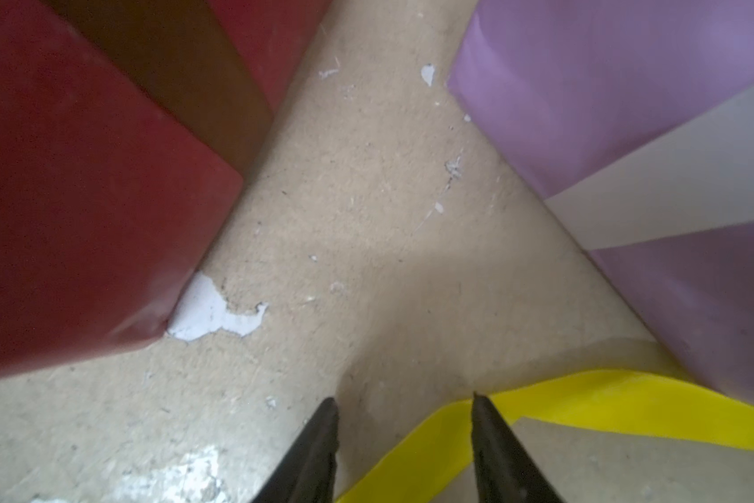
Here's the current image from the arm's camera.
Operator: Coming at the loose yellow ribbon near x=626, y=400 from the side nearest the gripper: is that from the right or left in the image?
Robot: left
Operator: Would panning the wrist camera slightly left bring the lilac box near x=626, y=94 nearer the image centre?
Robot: no
